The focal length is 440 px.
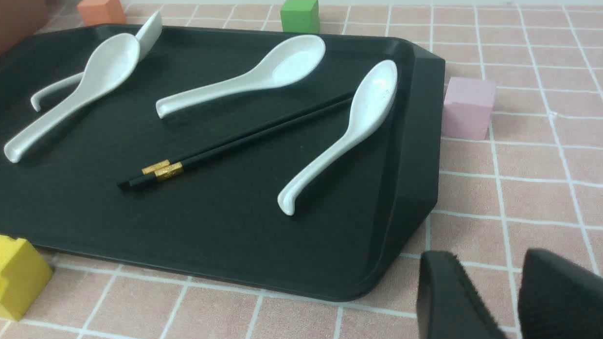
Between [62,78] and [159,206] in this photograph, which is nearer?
[159,206]

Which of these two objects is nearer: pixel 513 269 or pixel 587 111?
pixel 513 269

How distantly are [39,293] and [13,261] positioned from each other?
0.032 metres

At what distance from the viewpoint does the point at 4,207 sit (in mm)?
339

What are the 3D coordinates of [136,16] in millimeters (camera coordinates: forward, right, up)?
(593, -220, 204)

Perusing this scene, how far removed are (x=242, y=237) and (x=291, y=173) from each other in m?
0.069

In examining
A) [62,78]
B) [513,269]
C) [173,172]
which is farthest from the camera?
[62,78]

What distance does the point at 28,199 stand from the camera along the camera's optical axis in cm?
34.5

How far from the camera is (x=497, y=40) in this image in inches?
19.06

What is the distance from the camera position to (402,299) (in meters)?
0.265

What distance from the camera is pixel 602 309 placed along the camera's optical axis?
0.089 m

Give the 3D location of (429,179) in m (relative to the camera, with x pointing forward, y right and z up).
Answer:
(0.292, 0.085, -0.006)

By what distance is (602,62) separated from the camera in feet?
1.450

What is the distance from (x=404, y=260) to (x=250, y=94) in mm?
229

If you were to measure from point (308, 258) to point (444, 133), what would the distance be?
17.0 centimetres

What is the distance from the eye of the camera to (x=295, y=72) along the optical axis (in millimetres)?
442

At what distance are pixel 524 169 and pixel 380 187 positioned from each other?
0.373ft

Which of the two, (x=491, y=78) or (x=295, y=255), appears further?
(x=491, y=78)

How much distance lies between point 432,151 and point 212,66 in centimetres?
26.6

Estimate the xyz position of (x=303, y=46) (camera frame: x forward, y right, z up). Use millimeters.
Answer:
(451, 2, 125)

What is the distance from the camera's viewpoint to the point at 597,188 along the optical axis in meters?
0.321

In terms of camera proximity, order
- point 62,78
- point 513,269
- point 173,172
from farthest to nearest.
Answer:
point 62,78 > point 173,172 > point 513,269

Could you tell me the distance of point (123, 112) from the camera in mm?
422
